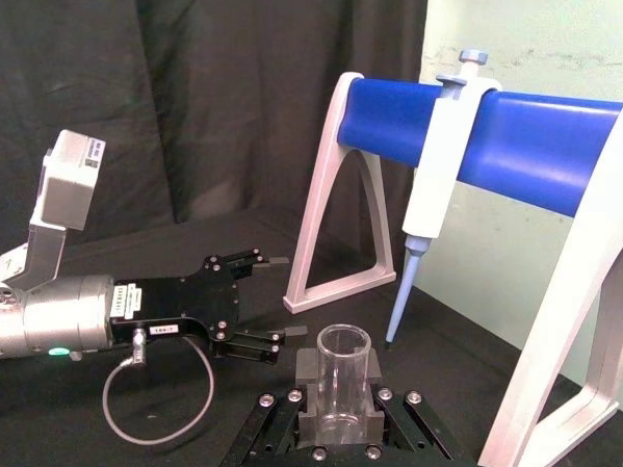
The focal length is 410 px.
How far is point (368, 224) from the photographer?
0.894 meters

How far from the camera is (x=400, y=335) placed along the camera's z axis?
1.554 feet

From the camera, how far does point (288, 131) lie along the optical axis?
2.561 feet

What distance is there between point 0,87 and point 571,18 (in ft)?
2.632

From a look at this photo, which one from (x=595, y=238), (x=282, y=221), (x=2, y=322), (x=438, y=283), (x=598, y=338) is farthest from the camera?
(x=438, y=283)

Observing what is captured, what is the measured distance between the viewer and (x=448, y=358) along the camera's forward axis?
44.0 cm

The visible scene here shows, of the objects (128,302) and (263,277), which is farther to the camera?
(263,277)

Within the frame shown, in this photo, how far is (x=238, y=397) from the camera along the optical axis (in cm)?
38.3

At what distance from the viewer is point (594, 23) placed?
0.564 m

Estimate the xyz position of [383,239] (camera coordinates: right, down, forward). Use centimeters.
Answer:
(9.4, 0.8, 54.2)

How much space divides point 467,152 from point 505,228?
0.513 meters

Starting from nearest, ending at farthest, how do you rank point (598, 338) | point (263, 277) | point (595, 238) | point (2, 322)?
point (595, 238) → point (2, 322) → point (598, 338) → point (263, 277)

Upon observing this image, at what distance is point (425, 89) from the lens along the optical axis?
1.135 feet

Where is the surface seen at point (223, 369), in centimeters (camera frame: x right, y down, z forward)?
(-9.0, 13.9, 41.5)

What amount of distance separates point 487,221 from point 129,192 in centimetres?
65.2

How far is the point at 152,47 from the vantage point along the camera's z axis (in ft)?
2.037

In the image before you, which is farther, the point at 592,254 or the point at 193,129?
the point at 193,129

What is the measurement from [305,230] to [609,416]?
13.17 inches

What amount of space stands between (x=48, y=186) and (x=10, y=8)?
1.566 feet

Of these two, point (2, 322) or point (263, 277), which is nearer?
point (2, 322)

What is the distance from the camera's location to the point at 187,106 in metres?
0.683

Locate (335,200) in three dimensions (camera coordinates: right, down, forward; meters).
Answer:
(0.052, -0.072, 0.890)

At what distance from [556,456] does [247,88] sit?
0.660 metres
